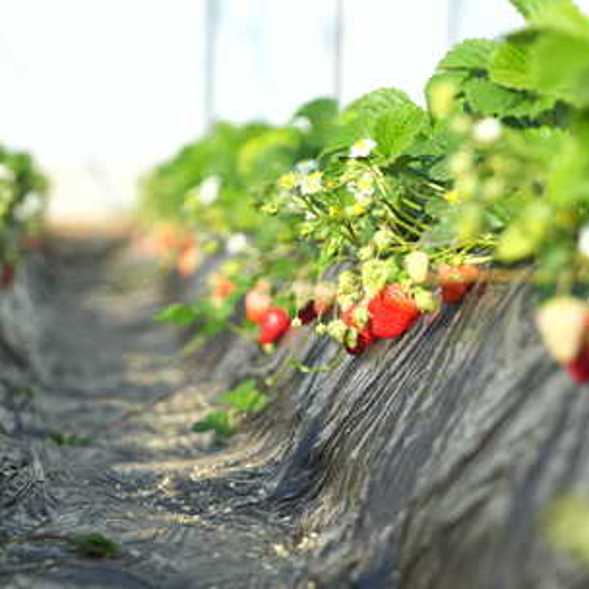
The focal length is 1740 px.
Operator: What is the maximum extent of the unripe green strawberry at (562, 326)?
[A] 15 mm
[B] 30 mm
[C] 8 mm
Robot: B
Operator: With the gripper opened to 10 mm, will the unripe green strawberry at (562, 326) fit between the fingers?
[A] Yes
[B] No
Robot: B
Operator: how far between the unripe green strawberry at (562, 326) and the red ripe strawberry at (586, 355)
Roughly is fine.
Robot: 23 mm
